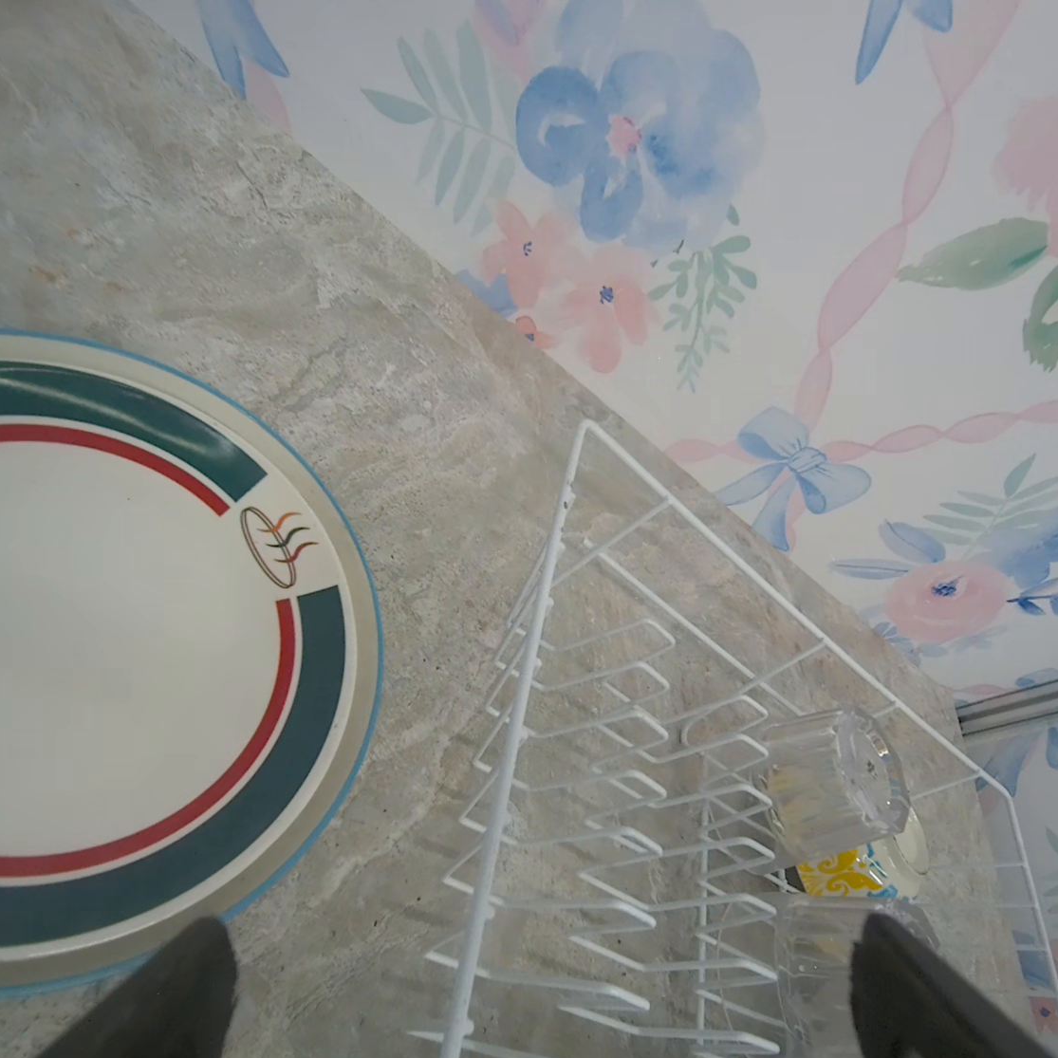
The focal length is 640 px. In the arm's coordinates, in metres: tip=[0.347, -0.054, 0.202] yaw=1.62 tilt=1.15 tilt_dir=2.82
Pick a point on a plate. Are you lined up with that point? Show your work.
Plate: at (18, 619)
Going straight down, the gripper lands at: (193, 987)
Offset right in the image ≈ -0.084 m
Offset up in the image ≈ 0.098 m
Image right, in the arm's axes = (cos(yaw), sin(yaw)) = (cos(1.62), sin(1.62)) = (-0.049, 0.999)
Image up, in the arm's axes = (-sin(yaw), cos(yaw)) = (-0.999, -0.049)
Move = offset right * image right + offset up * image up = -0.084 * (-0.049, 0.999) + 0.098 * (-0.999, -0.049) = (-0.094, -0.089) m
New position = tip + move = (0.347, -0.054) + (-0.094, -0.089) = (0.253, -0.143) m
Distance to move = sqrt((-0.094)^2 + (-0.089)^2) = 0.129 m
Lined up (within 0.02 m)? 0.129 >= 0.02, so no
